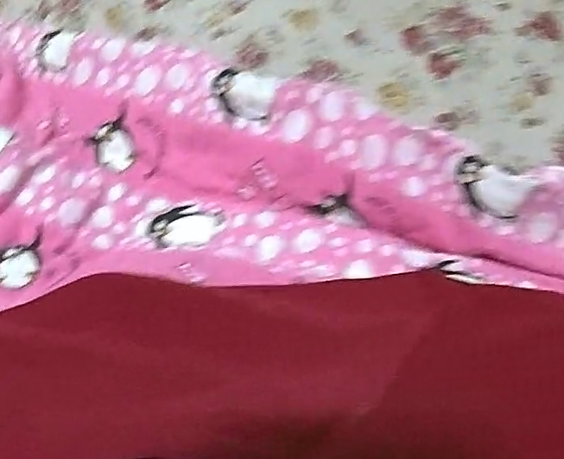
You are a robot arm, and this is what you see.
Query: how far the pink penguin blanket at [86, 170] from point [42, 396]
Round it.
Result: Roughly 23 cm.
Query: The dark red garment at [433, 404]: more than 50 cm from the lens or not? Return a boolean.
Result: False
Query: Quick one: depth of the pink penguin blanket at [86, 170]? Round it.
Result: Roughly 40 cm.
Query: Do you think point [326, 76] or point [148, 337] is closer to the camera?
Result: Point [148, 337].
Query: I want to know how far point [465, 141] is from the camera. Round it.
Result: Roughly 37 cm.
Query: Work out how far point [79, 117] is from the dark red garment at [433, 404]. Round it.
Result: Roughly 36 cm.
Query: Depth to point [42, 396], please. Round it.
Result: Roughly 21 cm.
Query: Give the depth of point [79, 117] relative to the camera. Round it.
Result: Roughly 42 cm.
